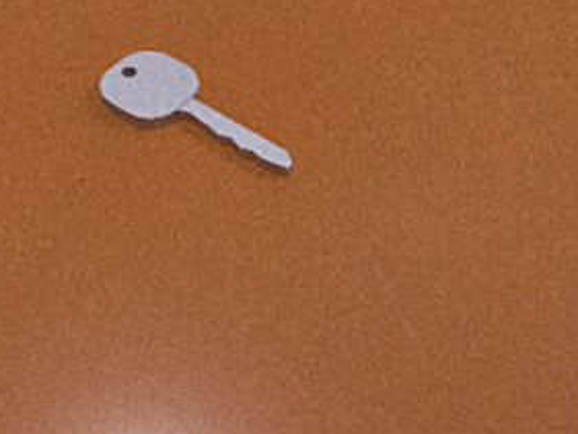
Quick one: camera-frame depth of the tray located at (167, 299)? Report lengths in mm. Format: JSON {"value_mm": 161}
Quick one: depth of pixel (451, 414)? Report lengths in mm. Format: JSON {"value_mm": 153}
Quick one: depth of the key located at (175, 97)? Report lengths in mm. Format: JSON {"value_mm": 193}
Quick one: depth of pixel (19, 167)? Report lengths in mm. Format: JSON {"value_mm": 178}
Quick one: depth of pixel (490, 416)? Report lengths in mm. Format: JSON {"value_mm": 153}
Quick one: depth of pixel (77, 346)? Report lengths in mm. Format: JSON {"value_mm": 152}
